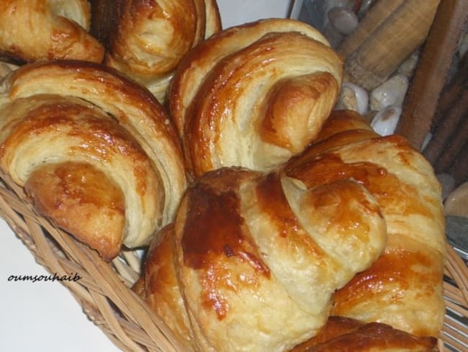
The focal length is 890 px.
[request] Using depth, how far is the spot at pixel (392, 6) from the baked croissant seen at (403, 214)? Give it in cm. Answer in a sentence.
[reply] The segment joining the spot at pixel (392, 6) and the baked croissant seen at (403, 214) has a length of 16.2 centimetres.
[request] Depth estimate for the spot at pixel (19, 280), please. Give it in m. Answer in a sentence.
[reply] The spot at pixel (19, 280) sits 0.373 metres from the camera.
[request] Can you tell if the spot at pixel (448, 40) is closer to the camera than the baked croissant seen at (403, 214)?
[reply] Nope.
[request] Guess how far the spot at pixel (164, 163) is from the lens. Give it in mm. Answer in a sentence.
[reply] The range from the camera to the spot at pixel (164, 163) is 382 millimetres.
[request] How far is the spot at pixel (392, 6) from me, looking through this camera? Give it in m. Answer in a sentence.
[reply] The z-distance from the camera to the spot at pixel (392, 6) is 0.475 metres.
